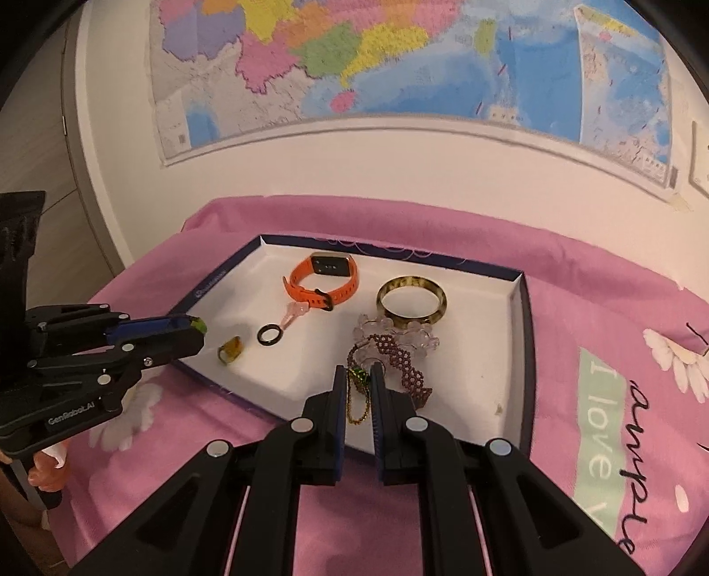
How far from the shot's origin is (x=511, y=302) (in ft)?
0.745

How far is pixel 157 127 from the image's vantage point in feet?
1.337

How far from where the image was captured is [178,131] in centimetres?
39.6

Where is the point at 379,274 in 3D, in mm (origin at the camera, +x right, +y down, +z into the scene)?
(23, -32, 269)

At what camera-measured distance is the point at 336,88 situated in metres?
0.256

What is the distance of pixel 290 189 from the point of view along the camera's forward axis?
0.388m

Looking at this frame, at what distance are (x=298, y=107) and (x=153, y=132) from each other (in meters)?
0.468

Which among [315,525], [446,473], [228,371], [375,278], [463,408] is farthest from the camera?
[375,278]

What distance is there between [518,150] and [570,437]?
0.276 m

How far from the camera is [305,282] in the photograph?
0.278 m

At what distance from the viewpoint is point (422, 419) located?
8.2 cm

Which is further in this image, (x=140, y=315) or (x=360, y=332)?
(x=140, y=315)

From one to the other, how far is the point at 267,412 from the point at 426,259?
7.58 inches

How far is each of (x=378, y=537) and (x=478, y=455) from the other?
0.296 ft

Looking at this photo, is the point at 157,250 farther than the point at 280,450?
Yes

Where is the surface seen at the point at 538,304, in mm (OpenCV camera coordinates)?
(171, -2, 215)

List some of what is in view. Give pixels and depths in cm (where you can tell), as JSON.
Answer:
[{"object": "orange watch", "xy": [326, 277], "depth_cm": 28.1}, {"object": "clear bead bracelet", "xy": [421, 339]}, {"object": "amber bangle", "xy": [412, 301]}, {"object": "maroon beaded bracelet", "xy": [410, 372]}, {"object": "pink charm", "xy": [295, 313], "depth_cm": 23.7}, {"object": "thin gold chain", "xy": [358, 406]}]

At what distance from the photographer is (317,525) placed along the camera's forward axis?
0.114m
